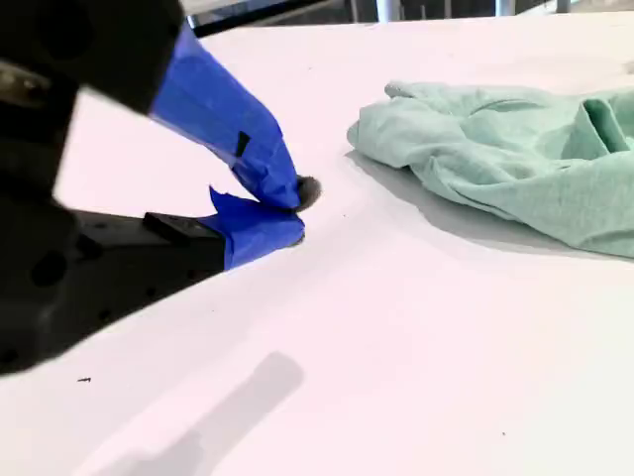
**Question:** Need depth of pixel (x=581, y=357) from the camera. Report lengths in cm. Just the number.
**Answer:** 12.8

**Question:** Need depth of pixel (x=465, y=413) from the camera. Report lengths in cm. Just the number.
**Answer:** 12.0

**Question:** Need depth of pixel (x=457, y=319) from the camera. Report lengths in cm. Just the number.
**Answer:** 15.0

**Question:** Need depth of pixel (x=543, y=386) from the camera. Report lengths in cm. Just the number.
**Answer:** 12.3

